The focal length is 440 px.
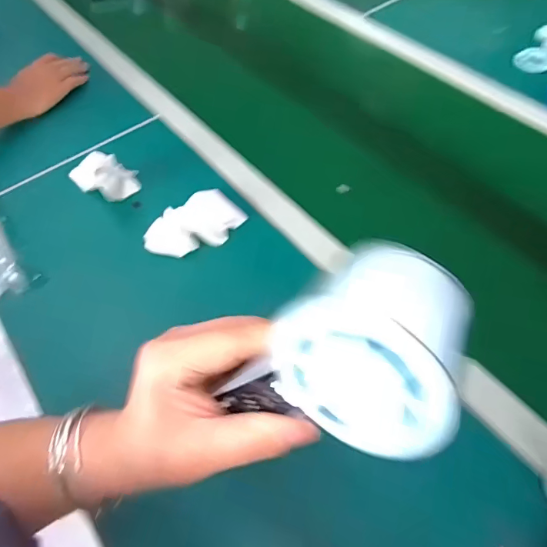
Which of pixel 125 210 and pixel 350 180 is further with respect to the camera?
pixel 350 180

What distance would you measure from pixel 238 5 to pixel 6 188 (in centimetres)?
89.6

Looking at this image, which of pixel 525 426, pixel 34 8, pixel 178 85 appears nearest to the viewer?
pixel 525 426

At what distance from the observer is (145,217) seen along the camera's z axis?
567 millimetres

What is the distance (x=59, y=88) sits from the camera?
2.160ft

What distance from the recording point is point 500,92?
74.4 cm

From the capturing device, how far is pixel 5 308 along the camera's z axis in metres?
0.480

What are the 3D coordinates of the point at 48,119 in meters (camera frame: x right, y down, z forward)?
(-0.382, -0.258, 0.655)

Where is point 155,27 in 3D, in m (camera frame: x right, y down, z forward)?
(-0.303, -0.620, 1.004)

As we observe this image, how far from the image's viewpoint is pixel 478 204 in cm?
64.3

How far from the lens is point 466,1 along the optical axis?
91.1 centimetres

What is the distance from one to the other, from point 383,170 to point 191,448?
20.59 inches

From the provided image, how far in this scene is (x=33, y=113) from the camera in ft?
2.136

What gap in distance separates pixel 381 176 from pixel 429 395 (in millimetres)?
523

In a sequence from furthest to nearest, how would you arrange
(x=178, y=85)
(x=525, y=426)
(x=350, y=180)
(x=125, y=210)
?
(x=178, y=85)
(x=350, y=180)
(x=125, y=210)
(x=525, y=426)

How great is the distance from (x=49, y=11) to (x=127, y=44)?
7.82 inches

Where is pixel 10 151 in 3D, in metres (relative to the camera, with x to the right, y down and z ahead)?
(-0.428, -0.196, 0.624)

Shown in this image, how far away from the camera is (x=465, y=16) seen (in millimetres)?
873

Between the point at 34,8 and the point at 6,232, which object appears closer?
the point at 6,232

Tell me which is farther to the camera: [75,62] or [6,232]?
[75,62]

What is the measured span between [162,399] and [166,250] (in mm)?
341

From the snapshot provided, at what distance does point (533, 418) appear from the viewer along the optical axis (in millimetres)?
489

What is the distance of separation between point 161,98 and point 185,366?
594 mm
